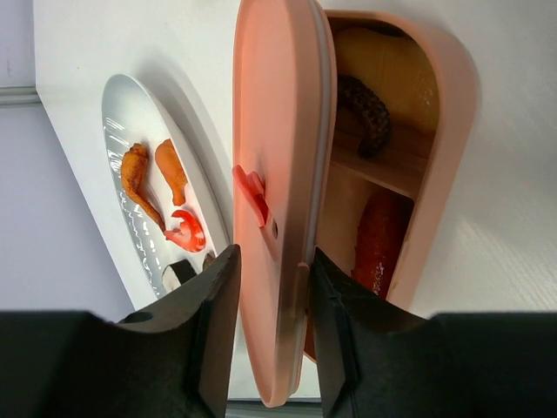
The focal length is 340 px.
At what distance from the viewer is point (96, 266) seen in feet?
2.23

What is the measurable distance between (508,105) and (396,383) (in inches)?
5.27

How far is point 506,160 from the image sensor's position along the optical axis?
0.14 meters

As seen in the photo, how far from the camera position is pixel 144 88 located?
0.29 m

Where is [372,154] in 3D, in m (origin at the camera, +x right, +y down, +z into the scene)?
(0.045, -0.028, 0.164)

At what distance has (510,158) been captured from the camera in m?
0.14

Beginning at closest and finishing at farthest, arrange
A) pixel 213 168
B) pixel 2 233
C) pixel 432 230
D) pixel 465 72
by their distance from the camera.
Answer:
1. pixel 465 72
2. pixel 432 230
3. pixel 213 168
4. pixel 2 233

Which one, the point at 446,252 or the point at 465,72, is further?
the point at 446,252

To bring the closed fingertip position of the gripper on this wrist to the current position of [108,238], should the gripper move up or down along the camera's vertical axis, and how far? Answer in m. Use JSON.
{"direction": "down", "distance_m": 0.030}

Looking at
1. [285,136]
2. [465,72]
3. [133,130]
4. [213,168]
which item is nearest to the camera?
[285,136]

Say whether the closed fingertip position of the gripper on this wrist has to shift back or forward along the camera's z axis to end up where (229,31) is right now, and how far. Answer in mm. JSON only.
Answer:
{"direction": "forward", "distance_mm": 94}

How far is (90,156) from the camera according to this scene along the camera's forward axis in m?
0.57

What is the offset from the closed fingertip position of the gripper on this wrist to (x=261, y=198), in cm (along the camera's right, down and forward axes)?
(-0.6, -2.5, -0.5)

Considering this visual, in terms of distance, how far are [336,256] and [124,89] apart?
278 millimetres

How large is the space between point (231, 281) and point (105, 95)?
32.6cm

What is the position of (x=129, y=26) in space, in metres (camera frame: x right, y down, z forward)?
(-0.156, -0.193, 0.348)

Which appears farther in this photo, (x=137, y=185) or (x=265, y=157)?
(x=137, y=185)

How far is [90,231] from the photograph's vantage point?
701 millimetres

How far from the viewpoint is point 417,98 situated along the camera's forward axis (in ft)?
0.48

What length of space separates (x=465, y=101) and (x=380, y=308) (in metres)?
0.10

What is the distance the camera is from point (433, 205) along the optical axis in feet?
0.49

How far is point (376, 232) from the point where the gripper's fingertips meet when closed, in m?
0.05

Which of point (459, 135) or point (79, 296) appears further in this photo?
point (79, 296)

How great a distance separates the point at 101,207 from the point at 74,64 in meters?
0.24

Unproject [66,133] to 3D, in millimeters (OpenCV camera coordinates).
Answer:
(-411, -151, 648)

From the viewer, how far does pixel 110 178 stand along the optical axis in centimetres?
52.7

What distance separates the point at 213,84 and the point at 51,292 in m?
0.57
